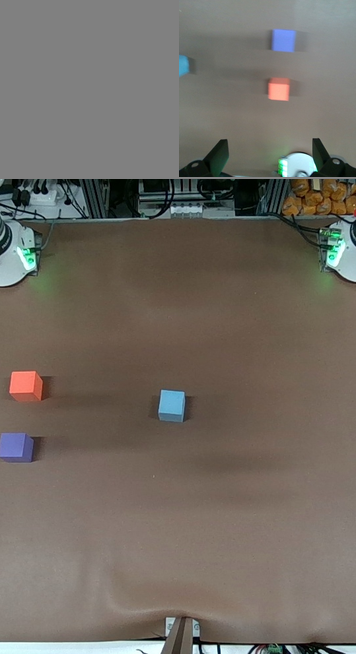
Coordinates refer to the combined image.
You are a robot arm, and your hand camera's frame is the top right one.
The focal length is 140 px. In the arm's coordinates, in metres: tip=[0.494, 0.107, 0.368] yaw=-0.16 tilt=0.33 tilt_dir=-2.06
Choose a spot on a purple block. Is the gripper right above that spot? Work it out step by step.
Purple block: pixel (283, 40)
Where the gripper would land: (287, 62)
Gap right in the picture ≈ -0.007 m
Gap up in the picture ≈ 0.079 m
Picture right, in the arm's axes = (cos(yaw), sin(yaw)) = (cos(-0.16), sin(-0.16)) = (0.987, -0.159)
Picture up, in the arm's axes = (-sin(yaw), cos(yaw)) = (0.159, 0.987)
Move = gap right · picture right + gap up · picture up = -0.007 · (0.987, -0.159) + 0.079 · (0.159, 0.987) = (0.006, 0.079) m
Goal = tip + move = (0.494, 0.107) + (0.006, 0.079) = (0.500, 0.186) m
Distance to move = √(0.006² + 0.079²) = 0.079 m
Lined up (within 0.02 m)? 0.079 ≥ 0.02, so no
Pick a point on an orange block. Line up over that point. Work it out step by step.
Orange block: pixel (279, 89)
Where the gripper would land: (287, 62)
Gap right in the picture ≈ -0.022 m
Gap up in the picture ≈ -0.076 m
Picture right, in the arm's axes = (cos(yaw), sin(yaw)) = (cos(-0.16), sin(-0.16)) = (0.987, -0.159)
Picture up, in the arm's axes = (-sin(yaw), cos(yaw)) = (0.159, 0.987)
Move = gap right · picture right + gap up · picture up = -0.022 · (0.987, -0.159) + (-0.076) · (0.159, 0.987) = (-0.034, -0.072) m
Goal = tip + move = (0.494, 0.107) + (-0.034, -0.072) = (0.460, 0.035) m
Distance to move = √((-0.034)² + (-0.072)²) = 0.080 m
Lined up already (within 0.02 m)? 0.080 ≥ 0.02, so no
